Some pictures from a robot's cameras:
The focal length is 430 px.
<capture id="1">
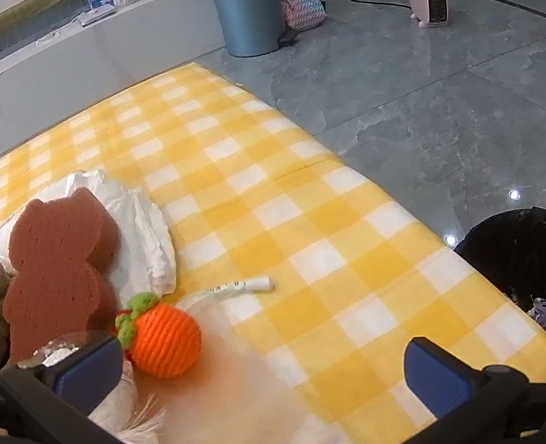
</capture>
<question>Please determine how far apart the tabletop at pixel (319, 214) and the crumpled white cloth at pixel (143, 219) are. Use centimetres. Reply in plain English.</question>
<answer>The straight-line distance between the tabletop at pixel (319, 214) and the crumpled white cloth at pixel (143, 219) is 12.6 cm.</answer>
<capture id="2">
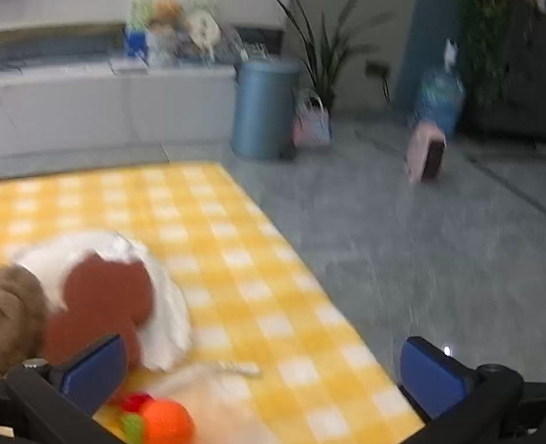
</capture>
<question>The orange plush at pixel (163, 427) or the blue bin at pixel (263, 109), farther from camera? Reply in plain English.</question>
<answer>Of the two, the orange plush at pixel (163, 427) and the blue bin at pixel (263, 109), the farther is the blue bin.</answer>
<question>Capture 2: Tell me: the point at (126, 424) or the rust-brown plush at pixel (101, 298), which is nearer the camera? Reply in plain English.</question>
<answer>Between the rust-brown plush at pixel (101, 298) and the point at (126, 424), the nearer to the camera turns out to be the point at (126, 424).</answer>
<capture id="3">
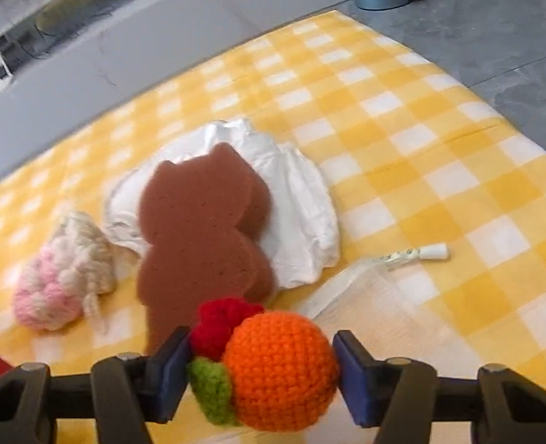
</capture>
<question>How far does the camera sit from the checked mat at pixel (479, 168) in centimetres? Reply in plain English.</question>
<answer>In camera coordinates, the checked mat at pixel (479, 168) has a depth of 26.9 cm.</answer>
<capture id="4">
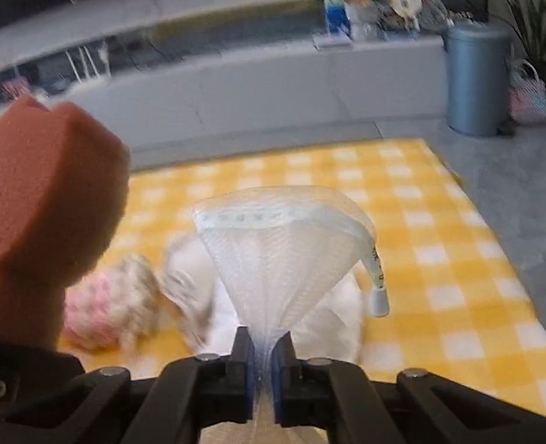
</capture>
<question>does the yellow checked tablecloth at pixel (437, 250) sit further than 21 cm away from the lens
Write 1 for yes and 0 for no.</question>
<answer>1</answer>
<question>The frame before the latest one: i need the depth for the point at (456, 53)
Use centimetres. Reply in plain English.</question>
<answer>The camera sees the point at (456, 53) at a depth of 111.3 cm.</answer>
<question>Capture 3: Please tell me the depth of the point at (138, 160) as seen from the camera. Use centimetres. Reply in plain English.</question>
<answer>The depth of the point at (138, 160) is 42.5 cm.</answer>
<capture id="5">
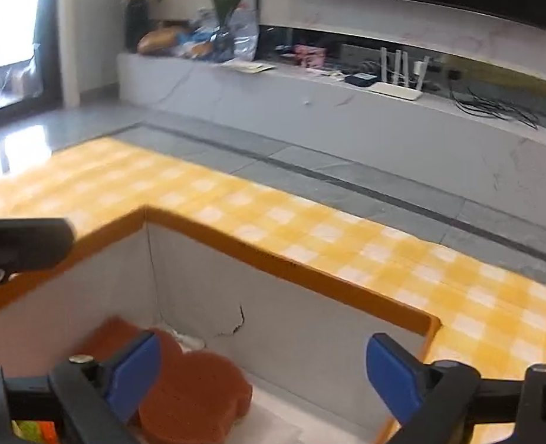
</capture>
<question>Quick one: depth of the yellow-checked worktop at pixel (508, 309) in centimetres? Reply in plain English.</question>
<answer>In this image, the depth of the yellow-checked worktop at pixel (508, 309) is roughly 38.9 cm.</answer>
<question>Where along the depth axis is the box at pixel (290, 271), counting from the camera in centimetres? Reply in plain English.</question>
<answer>The z-distance from the camera to the box at pixel (290, 271) is 23.5 cm.</answer>
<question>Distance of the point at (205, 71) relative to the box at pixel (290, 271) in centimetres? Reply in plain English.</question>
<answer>The direct distance between the box at pixel (290, 271) and the point at (205, 71) works out to 200.7 cm.</answer>
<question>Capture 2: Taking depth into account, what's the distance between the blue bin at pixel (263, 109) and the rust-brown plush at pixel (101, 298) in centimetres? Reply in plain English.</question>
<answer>The Euclidean distance from the blue bin at pixel (263, 109) to the rust-brown plush at pixel (101, 298) measures 146.2 cm.</answer>
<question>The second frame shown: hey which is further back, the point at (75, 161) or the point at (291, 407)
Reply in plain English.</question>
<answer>For the point at (75, 161) versus the point at (291, 407), the deeper object is the point at (75, 161).</answer>
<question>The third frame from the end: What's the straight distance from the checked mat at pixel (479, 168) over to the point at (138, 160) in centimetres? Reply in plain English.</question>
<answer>The distance separating the checked mat at pixel (479, 168) and the point at (138, 160) is roughly 31.2 cm.</answer>
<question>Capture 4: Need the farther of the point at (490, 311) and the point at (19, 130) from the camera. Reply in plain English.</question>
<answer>Of the point at (490, 311) and the point at (19, 130), the one with the larger depth is the point at (490, 311).</answer>
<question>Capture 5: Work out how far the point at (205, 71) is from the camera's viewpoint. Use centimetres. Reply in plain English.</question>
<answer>From where the picture was taken, the point at (205, 71) is about 206.2 cm away.</answer>
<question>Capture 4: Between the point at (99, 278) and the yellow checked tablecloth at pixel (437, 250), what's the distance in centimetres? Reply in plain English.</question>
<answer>distance from the point at (99, 278) to the yellow checked tablecloth at pixel (437, 250) is roughly 30.8 cm</answer>
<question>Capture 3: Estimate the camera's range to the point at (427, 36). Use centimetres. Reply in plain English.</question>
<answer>The depth of the point at (427, 36) is 122.2 cm.</answer>
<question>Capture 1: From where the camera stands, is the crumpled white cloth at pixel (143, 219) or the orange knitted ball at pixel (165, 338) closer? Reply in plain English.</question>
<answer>From the camera's viewpoint, the closer of the crumpled white cloth at pixel (143, 219) and the orange knitted ball at pixel (165, 338) is the orange knitted ball.</answer>
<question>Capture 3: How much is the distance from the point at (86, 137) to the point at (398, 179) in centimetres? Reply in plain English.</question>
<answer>The real-world distance between the point at (86, 137) and the point at (398, 179) is approximately 39.9 cm.</answer>
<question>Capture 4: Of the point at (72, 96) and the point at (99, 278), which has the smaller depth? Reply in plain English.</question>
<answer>In the depth comparison of the point at (72, 96) and the point at (99, 278), the closer one is the point at (99, 278).</answer>
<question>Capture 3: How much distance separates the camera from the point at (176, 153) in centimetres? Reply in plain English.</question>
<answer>The point at (176, 153) lies at roughly 38.7 cm from the camera.</answer>
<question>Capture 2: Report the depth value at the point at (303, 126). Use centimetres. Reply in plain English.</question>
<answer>The camera sees the point at (303, 126) at a depth of 189.2 cm.</answer>
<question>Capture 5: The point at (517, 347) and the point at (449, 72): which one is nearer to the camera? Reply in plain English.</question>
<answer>Between the point at (517, 347) and the point at (449, 72), the one more in the foreground is the point at (517, 347).</answer>
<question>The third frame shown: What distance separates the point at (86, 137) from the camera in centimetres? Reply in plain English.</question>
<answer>The estimated depth of the point at (86, 137) from the camera is 51.7 cm.</answer>
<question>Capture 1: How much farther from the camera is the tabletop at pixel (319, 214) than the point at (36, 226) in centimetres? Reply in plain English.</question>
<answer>The tabletop at pixel (319, 214) is more remote from the camera than the point at (36, 226) by 5.0 cm.</answer>
